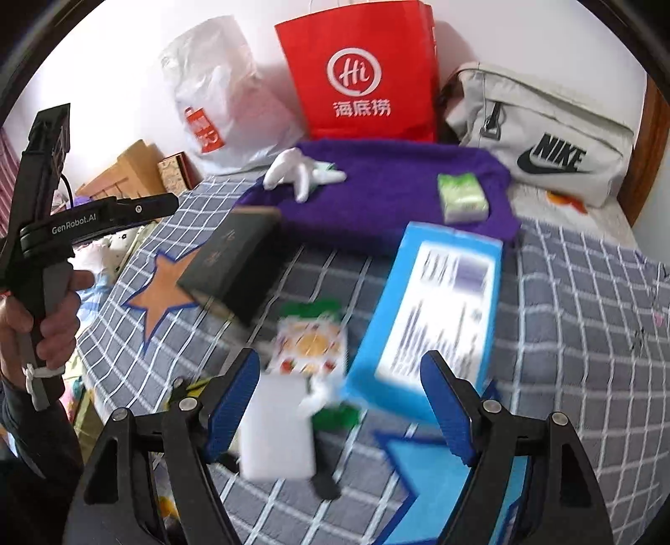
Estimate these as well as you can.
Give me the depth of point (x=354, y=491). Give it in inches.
6.0
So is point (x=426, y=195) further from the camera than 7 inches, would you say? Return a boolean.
True
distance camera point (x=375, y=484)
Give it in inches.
6.0
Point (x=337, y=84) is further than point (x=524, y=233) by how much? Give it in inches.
2.6
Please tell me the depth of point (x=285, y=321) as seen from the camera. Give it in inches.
9.3
